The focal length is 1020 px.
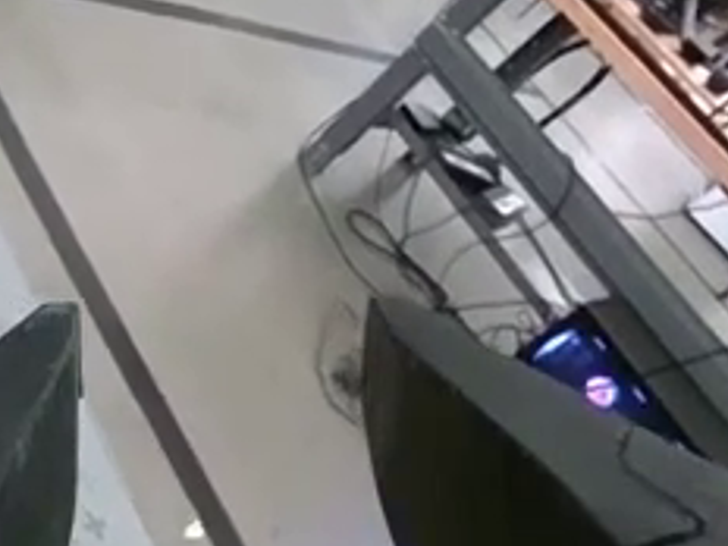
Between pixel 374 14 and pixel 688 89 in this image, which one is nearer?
pixel 688 89

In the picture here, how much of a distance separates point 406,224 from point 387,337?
2969 millimetres

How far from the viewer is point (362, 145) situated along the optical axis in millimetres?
3186

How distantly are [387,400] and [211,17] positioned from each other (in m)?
3.133

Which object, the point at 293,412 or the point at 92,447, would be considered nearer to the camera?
the point at 92,447

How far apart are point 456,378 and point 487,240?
2669 mm

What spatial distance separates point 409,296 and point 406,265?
5.18 inches

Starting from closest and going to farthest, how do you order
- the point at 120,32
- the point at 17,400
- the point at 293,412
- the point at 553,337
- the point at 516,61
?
the point at 17,400, the point at 293,412, the point at 553,337, the point at 120,32, the point at 516,61

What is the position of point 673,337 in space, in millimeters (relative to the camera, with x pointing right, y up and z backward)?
(626, -126, -2374)

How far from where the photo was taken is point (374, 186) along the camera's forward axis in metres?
3.122

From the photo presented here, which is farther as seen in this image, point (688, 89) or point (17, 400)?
point (688, 89)

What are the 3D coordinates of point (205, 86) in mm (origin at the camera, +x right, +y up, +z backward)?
(-437, 517, -2781)

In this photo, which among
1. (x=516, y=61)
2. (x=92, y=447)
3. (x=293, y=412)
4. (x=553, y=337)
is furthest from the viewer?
(x=516, y=61)

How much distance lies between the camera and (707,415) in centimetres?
230.2

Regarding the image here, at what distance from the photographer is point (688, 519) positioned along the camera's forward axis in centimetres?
6.9

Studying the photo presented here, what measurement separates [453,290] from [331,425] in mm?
775

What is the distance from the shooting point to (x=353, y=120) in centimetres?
289.8

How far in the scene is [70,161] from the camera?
83.35 inches

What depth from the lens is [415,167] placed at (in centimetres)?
321.2

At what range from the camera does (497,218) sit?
2.816 metres

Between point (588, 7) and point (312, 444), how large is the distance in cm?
116.9

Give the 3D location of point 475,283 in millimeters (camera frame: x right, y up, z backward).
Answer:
(279, -23, -2883)

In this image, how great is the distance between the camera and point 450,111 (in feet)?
9.892
